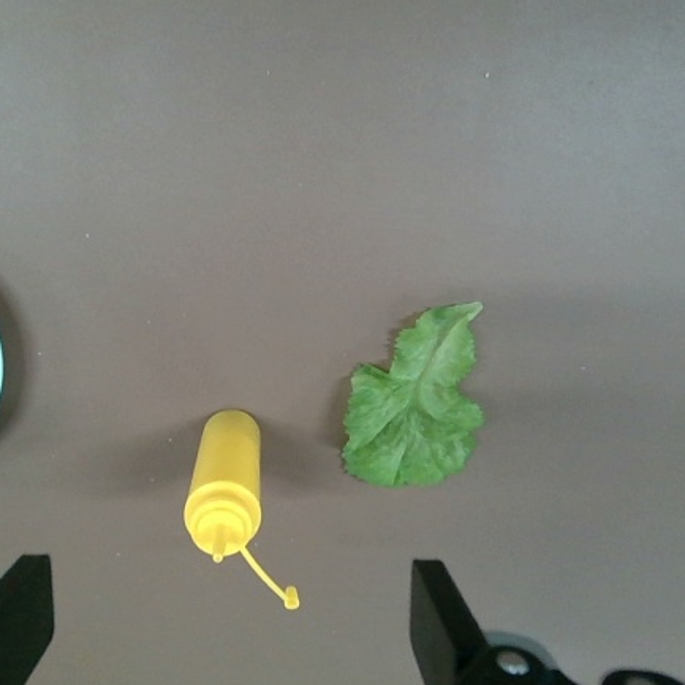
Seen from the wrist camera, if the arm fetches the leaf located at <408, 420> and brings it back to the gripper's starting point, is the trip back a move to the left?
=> yes
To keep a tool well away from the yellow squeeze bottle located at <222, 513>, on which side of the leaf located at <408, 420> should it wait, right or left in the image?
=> right
